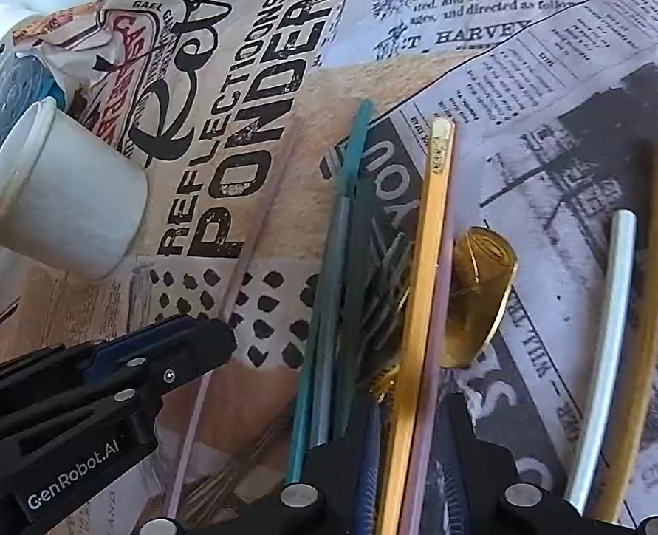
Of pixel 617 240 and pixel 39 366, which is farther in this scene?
pixel 39 366

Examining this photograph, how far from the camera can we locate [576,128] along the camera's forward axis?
5.75 inches

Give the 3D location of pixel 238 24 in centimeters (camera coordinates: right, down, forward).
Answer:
(-7.4, -18.3, 30.7)

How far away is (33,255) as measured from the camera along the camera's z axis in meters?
0.235

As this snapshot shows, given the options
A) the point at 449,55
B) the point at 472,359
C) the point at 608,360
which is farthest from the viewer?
the point at 449,55

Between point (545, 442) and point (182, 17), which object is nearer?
point (545, 442)

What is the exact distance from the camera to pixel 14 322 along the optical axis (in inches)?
13.68

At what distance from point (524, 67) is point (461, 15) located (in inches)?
2.11

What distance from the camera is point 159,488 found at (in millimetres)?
190

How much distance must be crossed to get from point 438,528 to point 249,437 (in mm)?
83

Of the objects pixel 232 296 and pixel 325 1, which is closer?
pixel 232 296

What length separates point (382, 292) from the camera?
16.4 centimetres

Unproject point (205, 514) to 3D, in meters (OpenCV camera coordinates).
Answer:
(-0.057, 0.104, 0.172)

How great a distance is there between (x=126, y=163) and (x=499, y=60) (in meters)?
0.225

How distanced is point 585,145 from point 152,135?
0.278 meters

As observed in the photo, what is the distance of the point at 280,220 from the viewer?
0.672 feet

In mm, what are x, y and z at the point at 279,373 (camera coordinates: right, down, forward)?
(-20, 41, 176)

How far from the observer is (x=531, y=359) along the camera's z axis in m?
0.129

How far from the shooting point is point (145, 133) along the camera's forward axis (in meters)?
0.312

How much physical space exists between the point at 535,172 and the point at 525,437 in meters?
0.092

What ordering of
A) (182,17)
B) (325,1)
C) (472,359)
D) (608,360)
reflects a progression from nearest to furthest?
(608,360) < (472,359) < (325,1) < (182,17)

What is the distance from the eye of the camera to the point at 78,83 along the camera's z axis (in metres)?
0.400

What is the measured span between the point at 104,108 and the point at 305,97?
270 millimetres
